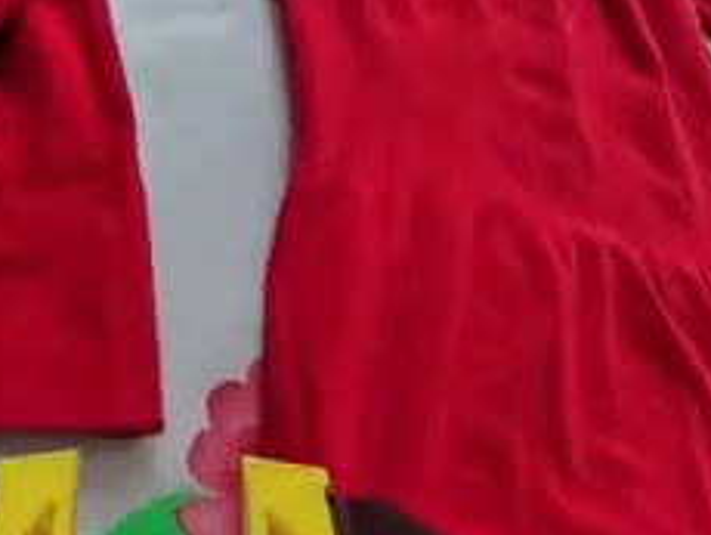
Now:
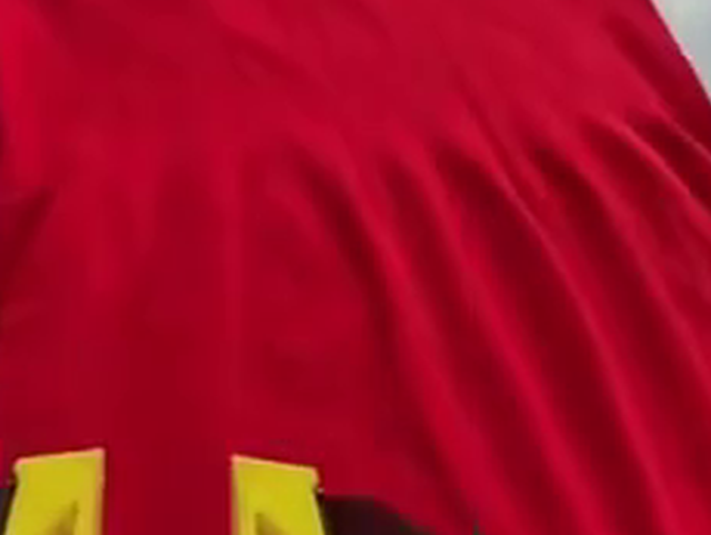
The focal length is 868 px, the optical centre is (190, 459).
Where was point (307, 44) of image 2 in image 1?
[518, 131]
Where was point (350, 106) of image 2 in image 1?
[546, 187]
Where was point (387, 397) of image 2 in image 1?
[556, 415]
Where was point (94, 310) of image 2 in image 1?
[357, 290]
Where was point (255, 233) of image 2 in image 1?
[474, 264]
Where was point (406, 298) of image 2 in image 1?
[575, 342]
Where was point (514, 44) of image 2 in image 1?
[663, 169]
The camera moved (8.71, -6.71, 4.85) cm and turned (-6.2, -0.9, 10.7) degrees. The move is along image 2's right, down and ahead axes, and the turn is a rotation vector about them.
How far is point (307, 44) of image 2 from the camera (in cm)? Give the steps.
In image 1: (518, 131)
Lens distortion: too large to triangulate
Depth ≈ 33.3 cm
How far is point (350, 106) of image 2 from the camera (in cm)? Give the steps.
In image 1: (546, 187)
Lens distortion: too large to triangulate
Depth ≈ 33.1 cm
